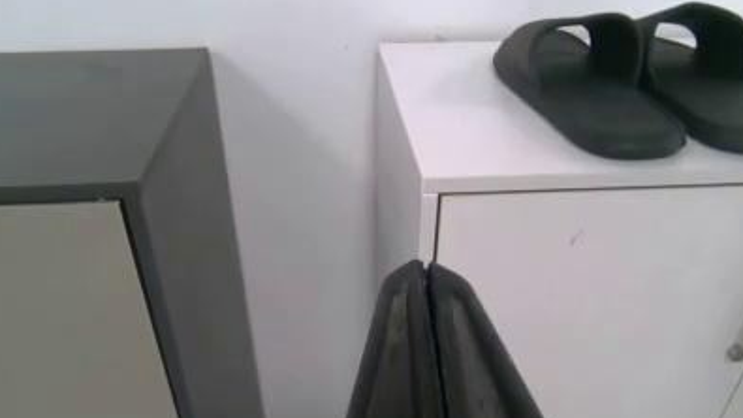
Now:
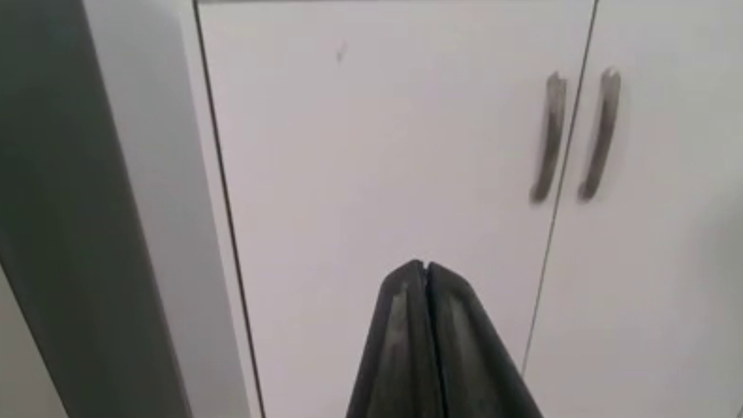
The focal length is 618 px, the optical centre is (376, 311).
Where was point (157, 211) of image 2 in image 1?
[265, 303]
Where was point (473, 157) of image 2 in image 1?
[682, 324]
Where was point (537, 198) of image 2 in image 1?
[737, 355]
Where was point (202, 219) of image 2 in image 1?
[310, 310]
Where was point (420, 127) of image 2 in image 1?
[637, 299]
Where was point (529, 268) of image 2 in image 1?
[706, 411]
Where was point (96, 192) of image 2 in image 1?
[227, 303]
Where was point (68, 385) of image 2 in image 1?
out of view
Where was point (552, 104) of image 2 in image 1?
out of view
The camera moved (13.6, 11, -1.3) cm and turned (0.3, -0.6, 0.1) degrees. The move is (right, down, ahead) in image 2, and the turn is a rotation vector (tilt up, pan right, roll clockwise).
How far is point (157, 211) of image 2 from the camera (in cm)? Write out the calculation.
Same point in image 1: (265, 303)
Lens distortion: small
With the camera's turn undone = (265, 303) rotated by (-0.3, 0.6, -0.1) degrees = (272, 306)
Shift in x = 272 - 157 = 115 px
Pixels from centre = 272 - 376 = -104 px
Depth = (focal length × move right - pixels from centre × move ahead) / shift = (618 × 13.6 - (-104) × (-1.3)) / 115 = (8404.8 - 135.2) / 115 = 8269.6 / 115 = 71.9 cm
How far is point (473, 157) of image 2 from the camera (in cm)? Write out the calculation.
Same point in image 1: (682, 324)
Lens distortion: small
With the camera's turn undone = (682, 324) rotated by (-0.3, 0.6, -0.1) degrees = (690, 327)
Shift in x = 690 - 473 = 217 px
Pixels from centre = 690 - 376 = 314 px
Depth = (focal length × move right - pixels from centre × move ahead) / shift = (618 × 13.6 - 314 × (-1.3)) / 217 = (8404.8 - (-408.2)) / 217 = 8813 / 217 = 40.6 cm
